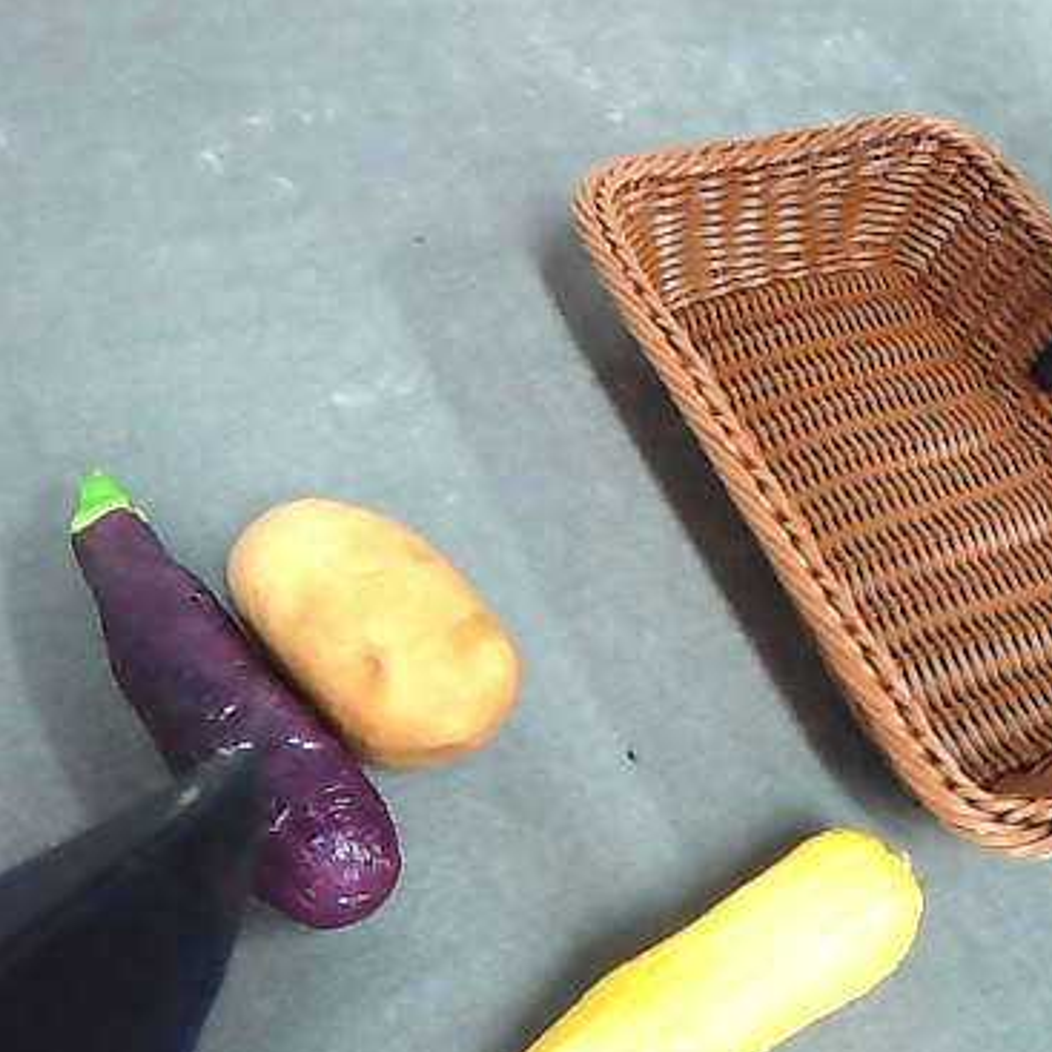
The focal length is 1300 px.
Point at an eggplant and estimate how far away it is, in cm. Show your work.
Position in the image: (207, 695)
Endpoints: (157, 744), (267, 667)
Apparent size = sqrt((267 - 157)^2 + (744 - 667)^2) = 134 px
Real size ≈ 3.6 cm
Distance from the camera = focal length * real size / apparent size = 1300 * 3.6 / 134 = 34.9 cm
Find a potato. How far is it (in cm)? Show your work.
Position in the image: (368, 614)
Endpoints: (274, 507), (478, 745)
Apparent size = sqrt((478 - 274)^2 + (745 - 507)^2) = 313 px
Real size ≈ 9.2 cm
Distance from the camera = focal length * real size / apparent size = 1300 * 9.2 / 313 = 38.2 cm
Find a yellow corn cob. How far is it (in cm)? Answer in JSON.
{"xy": [812, 930], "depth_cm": 35.4}
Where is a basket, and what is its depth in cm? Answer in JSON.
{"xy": [1041, 580], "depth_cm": 49.1}
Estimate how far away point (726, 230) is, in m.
0.532
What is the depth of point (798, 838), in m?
0.416
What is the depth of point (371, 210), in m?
0.542
